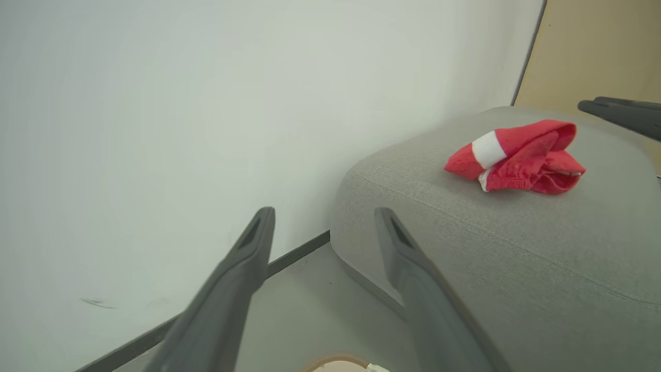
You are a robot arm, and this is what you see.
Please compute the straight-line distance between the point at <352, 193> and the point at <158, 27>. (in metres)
Roughly 0.419 metres in a straight line.

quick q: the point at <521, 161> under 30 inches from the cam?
yes

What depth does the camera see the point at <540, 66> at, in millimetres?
Somewhere near 1509 millimetres.

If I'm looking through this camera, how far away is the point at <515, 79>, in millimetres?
Approximately 1484 millimetres.

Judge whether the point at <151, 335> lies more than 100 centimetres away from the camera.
no

